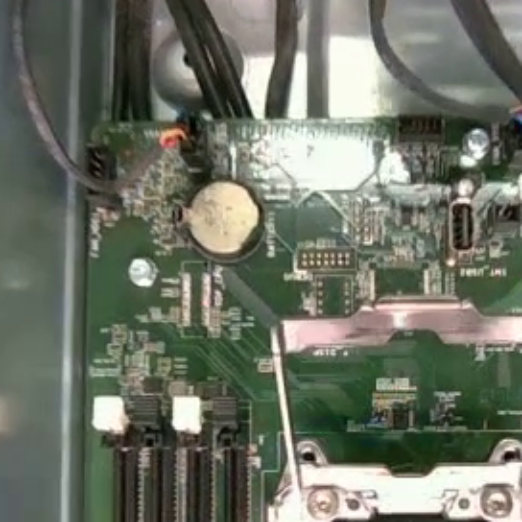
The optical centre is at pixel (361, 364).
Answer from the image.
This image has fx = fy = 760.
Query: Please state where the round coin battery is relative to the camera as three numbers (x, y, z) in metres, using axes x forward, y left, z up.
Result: 0.209, 0.037, 0.040
